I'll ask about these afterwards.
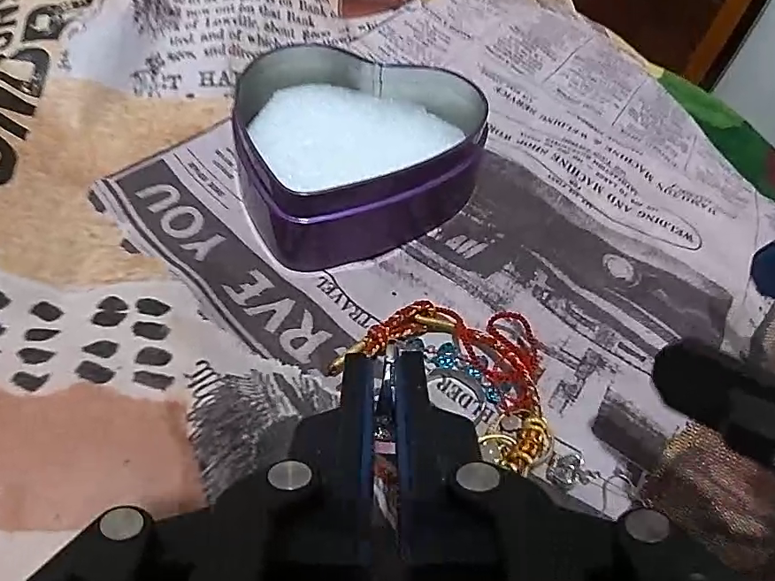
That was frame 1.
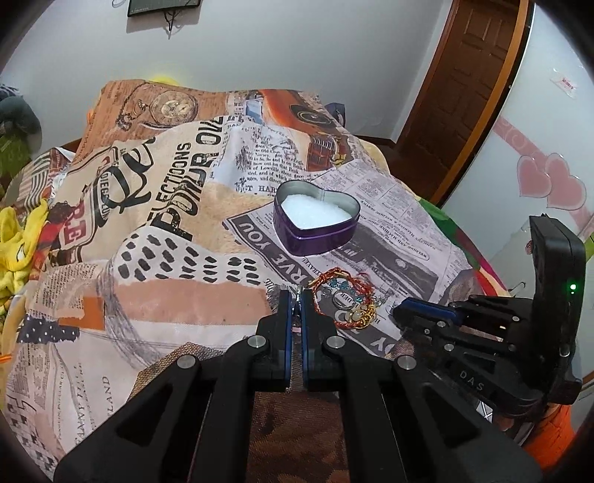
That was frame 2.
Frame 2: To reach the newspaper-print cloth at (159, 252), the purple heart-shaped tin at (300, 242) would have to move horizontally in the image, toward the left.
